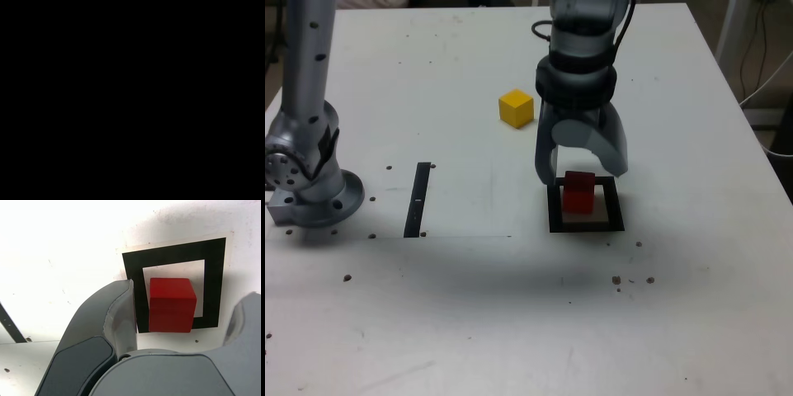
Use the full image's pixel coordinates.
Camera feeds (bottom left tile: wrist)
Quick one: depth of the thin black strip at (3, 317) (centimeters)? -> ~23 centimeters
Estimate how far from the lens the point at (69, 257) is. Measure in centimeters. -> ~18 centimeters
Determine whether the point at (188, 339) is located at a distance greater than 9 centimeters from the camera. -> Yes
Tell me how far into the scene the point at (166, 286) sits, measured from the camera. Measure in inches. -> ~6 inches
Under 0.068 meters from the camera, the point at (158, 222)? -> No
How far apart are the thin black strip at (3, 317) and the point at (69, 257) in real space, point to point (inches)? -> ~6 inches
